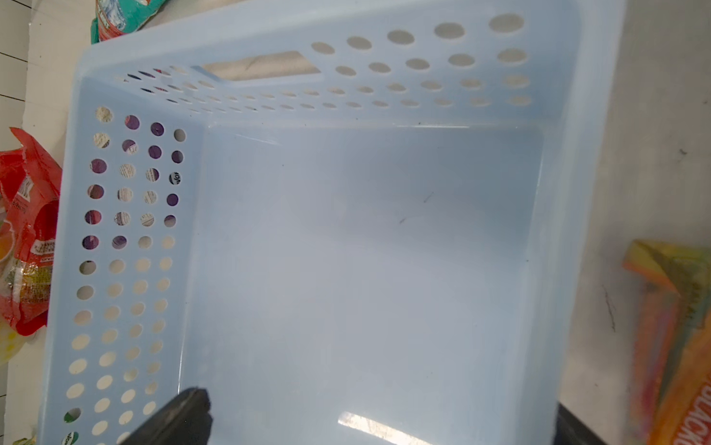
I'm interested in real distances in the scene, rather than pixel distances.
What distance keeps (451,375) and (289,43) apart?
5.72 inches

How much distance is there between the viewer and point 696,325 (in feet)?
0.335

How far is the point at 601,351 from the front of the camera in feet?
0.404

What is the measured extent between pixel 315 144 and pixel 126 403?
213mm

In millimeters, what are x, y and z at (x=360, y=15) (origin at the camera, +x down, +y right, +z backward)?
(-54, 1, -90)

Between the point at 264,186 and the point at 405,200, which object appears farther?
the point at 264,186

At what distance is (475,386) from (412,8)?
139 mm

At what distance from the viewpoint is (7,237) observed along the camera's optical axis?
34.5 cm

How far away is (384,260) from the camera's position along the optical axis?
168mm

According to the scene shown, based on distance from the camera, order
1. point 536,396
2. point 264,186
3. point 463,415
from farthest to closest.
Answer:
point 264,186 → point 463,415 → point 536,396

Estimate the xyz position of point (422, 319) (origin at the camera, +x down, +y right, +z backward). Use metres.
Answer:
(0.044, 0.033, -0.157)

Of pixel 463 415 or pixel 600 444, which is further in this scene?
pixel 463 415

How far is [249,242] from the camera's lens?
0.220m

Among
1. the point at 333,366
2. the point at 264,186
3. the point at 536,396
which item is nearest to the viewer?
the point at 536,396

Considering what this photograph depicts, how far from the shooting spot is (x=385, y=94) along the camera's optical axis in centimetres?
13.6

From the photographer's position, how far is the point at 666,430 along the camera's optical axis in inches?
4.05

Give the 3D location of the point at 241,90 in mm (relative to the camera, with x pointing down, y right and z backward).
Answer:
(-61, -56, -162)

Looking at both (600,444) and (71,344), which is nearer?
(600,444)

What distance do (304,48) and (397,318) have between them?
0.120 meters

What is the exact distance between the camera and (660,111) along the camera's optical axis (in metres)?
0.115

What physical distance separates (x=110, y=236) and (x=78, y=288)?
0.033 meters

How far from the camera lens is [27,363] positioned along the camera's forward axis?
1.493 ft

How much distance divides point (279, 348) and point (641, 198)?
19.5 centimetres
